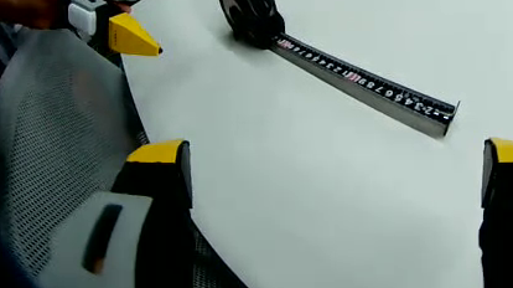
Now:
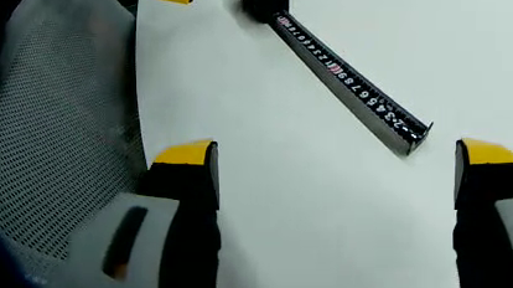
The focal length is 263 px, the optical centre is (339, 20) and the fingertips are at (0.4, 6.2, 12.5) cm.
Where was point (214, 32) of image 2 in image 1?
[213, 67]
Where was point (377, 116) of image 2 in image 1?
[408, 108]
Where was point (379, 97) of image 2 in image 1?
[403, 92]
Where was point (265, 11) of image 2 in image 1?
[264, 37]
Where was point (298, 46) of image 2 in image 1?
[307, 64]
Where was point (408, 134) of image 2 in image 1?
[440, 116]
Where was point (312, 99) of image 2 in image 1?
[340, 111]
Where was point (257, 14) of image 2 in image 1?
[255, 41]
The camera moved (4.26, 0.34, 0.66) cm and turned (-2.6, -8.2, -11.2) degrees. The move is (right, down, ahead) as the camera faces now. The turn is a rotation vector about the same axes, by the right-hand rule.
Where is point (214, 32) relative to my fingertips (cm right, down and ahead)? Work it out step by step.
Match in image 1: (213, 67)
Lens distortion: noticeable, but triangulation still works here
Without the rotation = (213, 67) rotated by (2.6, 8.2, 11.2) degrees = (252, 32)
Parallax in x = 252 - 214 = 38 px
Pixels from centre = 252 - 339 = -87 px
Depth = (focal length * move right - pixels from centre * move ahead) / parallax = (263 * 4.26 - (-87) * 0.66) / 38 = (1120.38 - (-57.42)) / 38 = 1177.8 / 38 = 31.0 cm
Right of the camera: about -15.8 cm
Down from the camera: about 1.5 cm
Offset = (right, down, depth) - fingertips = (-15.8, 1.5, 31.0) - (0.4, 6.2, 12.5) = (-16.2, -4.7, 18.5) cm
Between the fingers? no
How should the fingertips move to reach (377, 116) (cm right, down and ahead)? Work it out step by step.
Match in image 1: (408, 108)
Lens distortion: small
Without the rotation = (408, 108) rotated by (2.6, 8.2, 11.2) degrees = (430, 114)
Parallax in x = 430 - 377 = 53 px
Pixels from centre = 430 - 339 = 91 px
Depth = (focal length * move right - pixels from centre * move ahead) / parallax = (263 * 4.26 - 91 * 0.66) / 53 = (1120.38 - 60.06) / 53 = 1060.32 / 53 = 20.0 cm
Right of the camera: about 3.1 cm
Down from the camera: about 7.6 cm
Offset = (right, down, depth) - fingertips = (3.1, 7.6, 20.0) - (0.4, 6.2, 12.5) = (2.7, 1.4, 7.5) cm
Between the fingers? no
